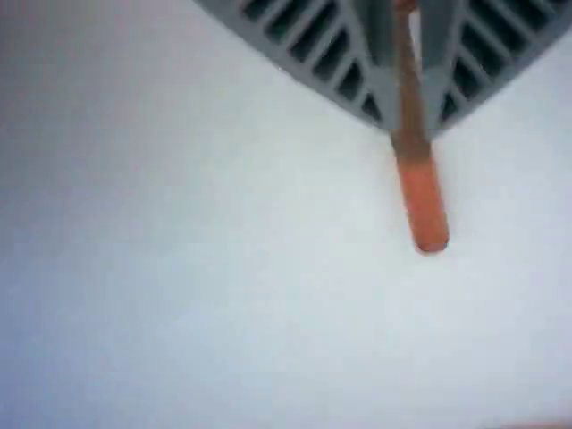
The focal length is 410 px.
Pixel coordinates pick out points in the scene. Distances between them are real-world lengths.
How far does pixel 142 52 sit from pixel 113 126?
0.059 meters

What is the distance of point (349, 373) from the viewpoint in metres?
0.178

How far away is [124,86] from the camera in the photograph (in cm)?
25.6

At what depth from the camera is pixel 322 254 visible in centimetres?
20.5

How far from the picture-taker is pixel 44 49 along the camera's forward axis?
26.6 cm

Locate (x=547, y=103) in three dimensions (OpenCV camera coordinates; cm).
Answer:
(16.9, -6.6, 25.5)

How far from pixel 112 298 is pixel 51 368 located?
37 mm

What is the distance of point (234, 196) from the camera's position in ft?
0.724

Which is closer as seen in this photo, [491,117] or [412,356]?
[412,356]

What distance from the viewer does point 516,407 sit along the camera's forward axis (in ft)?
0.562

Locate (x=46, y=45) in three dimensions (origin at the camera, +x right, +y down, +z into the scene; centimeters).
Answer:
(-15.1, -10.8, 26.8)

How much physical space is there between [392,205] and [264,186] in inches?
2.75

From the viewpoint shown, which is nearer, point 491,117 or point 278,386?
point 278,386

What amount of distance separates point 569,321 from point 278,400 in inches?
5.49

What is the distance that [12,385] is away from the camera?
173 mm

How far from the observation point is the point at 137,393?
0.173 meters
